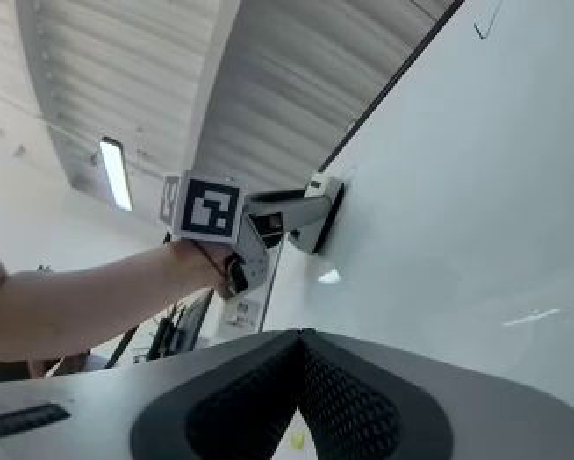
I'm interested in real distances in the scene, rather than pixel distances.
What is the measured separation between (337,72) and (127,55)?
4.999 ft

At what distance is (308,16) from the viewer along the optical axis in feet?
3.94

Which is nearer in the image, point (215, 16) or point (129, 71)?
point (215, 16)

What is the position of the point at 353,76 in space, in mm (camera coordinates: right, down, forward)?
(420, -970, 1468)

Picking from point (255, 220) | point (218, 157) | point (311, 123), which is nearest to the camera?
point (255, 220)

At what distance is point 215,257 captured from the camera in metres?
0.29

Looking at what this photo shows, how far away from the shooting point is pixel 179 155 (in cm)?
231.4

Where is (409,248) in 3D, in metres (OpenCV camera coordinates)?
(0.098, 0.016, 0.200)

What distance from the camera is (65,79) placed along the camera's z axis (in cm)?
172.8

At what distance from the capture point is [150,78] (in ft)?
5.45

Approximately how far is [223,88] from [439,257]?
1.96 metres

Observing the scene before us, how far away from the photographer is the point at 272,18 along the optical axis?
124.3cm

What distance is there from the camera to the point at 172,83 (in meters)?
1.68

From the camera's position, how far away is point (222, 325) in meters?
3.05

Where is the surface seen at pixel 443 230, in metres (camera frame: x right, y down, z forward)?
(0.110, 0.003, 0.169)

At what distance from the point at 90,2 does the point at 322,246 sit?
221.3 cm

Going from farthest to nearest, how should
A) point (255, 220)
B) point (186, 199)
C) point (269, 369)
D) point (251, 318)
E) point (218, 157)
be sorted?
point (251, 318) > point (218, 157) > point (255, 220) > point (186, 199) > point (269, 369)

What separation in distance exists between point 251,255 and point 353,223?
0.12 metres

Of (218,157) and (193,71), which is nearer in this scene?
(193,71)

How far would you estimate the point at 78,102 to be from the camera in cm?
194.0

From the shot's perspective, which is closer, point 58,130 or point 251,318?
point 58,130

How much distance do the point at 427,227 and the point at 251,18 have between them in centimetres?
166.5
